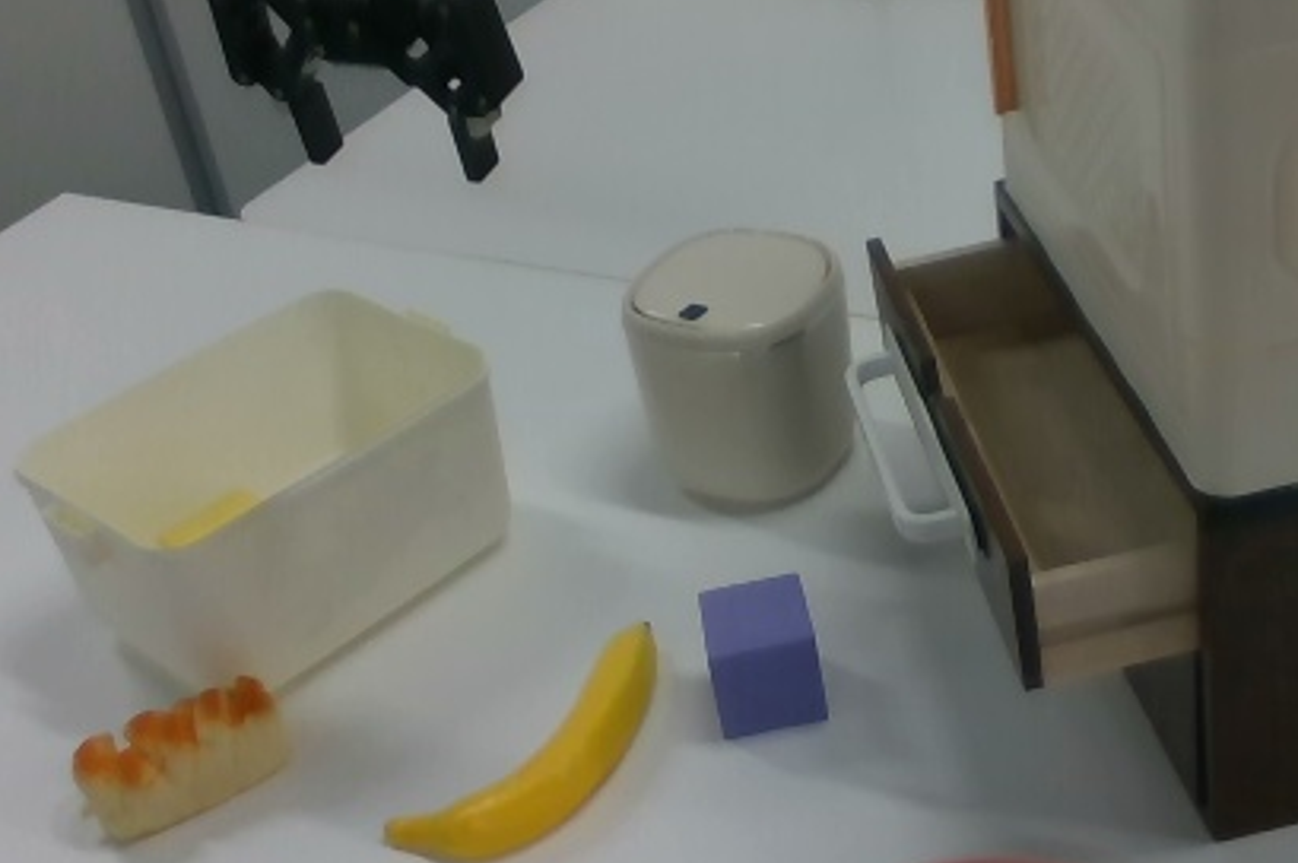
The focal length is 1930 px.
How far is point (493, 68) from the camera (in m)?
0.906
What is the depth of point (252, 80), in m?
0.945
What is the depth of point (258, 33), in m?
0.937
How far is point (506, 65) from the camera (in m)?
0.903
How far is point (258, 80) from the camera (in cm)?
94.6
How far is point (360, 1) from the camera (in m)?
0.885
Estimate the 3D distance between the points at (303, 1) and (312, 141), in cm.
8.5
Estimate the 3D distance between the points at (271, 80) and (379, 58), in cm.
8.2
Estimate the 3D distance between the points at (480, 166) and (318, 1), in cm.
10.6
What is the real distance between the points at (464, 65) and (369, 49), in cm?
4.7
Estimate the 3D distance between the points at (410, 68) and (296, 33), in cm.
5.9
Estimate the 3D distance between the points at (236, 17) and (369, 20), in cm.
7.9
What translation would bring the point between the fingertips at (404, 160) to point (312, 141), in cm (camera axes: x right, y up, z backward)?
-4.6, 1.0, 0.0
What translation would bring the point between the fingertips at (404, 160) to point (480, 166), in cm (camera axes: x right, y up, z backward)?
4.3, -0.7, 2.7
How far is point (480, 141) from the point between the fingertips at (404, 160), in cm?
5.9
